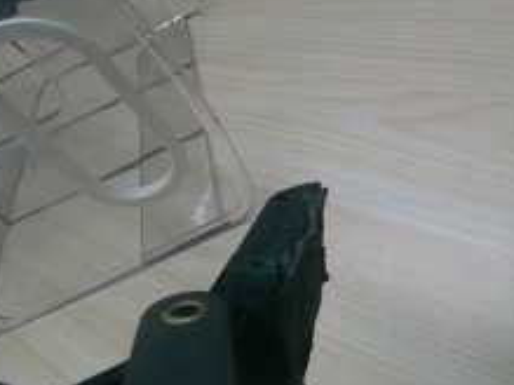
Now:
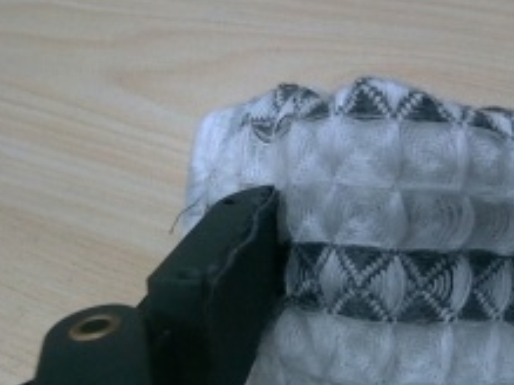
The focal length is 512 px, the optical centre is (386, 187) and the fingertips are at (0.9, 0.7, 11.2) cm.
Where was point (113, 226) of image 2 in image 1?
[403, 216]
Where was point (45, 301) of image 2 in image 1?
[364, 260]
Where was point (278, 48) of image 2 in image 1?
[505, 102]
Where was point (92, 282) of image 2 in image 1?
[394, 250]
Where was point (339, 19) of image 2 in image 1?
out of view
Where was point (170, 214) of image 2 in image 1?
[443, 209]
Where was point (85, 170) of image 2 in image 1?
[377, 181]
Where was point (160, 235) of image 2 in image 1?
[436, 222]
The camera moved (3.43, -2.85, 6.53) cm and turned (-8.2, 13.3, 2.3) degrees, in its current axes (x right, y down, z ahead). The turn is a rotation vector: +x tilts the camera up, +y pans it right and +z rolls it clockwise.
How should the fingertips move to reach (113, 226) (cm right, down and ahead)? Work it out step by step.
Match in image 1: (403, 216)
Lens distortion: small
Without the rotation = (403, 216) rotated by (8.2, -13.3, -2.3) degrees = (282, 144)
Disparity in x = 282 - 113 = 169 px
Pixels from centre = 282 - 386 = -104 px
Depth = (focal length · move right - pixels from centre · move ahead) / disparity = (512 · 3.43 - (-104) · 6.53) / 169 = (1756.16 - (-679.12)) / 169 = 2435.28 / 169 = 14.4 cm
Right of the camera = (x - centre x) · depth / focal length = (113 - 386) · 14.4 / 512 = -7.7 cm
Down from the camera = (y - centre y) · depth / focal length = (226 - 187) · 14.4 / 512 = 1.1 cm
From the fingertips = (right, down, depth) - fingertips = (-7.7, 1.1, 14.4) - (0.9, 0.7, 11.2) = (-8.6, 0.4, 3.2) cm
Between the fingers? no
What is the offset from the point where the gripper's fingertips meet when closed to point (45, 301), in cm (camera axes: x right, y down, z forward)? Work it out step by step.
Match in image 1: (364, 260)
Lens distortion: small
Without the rotation = (364, 260) rotated by (8.2, -13.3, -2.3) degrees = (244, 191)
Disparity in x = 244 - 45 = 199 px
Pixels from centre = 244 - 386 = -142 px
Depth = (focal length · move right - pixels from centre · move ahead) / disparity = (512 · 3.43 - (-142) · 6.53) / 199 = (1756.16 - (-927.26)) / 199 = 2683.42 / 199 = 13.5 cm
Right of the camera = (x - centre x) · depth / focal length = (45 - 386) · 13.5 / 512 = -9.0 cm
Down from the camera = (y - centre y) · depth / focal length = (301 - 187) · 13.5 / 512 = 3.0 cm
From the fingertips = (right, down, depth) - fingertips = (-9.0, 3.0, 13.5) - (0.9, 0.7, 11.2) = (-9.9, 2.3, 2.3) cm
Between the fingers? no
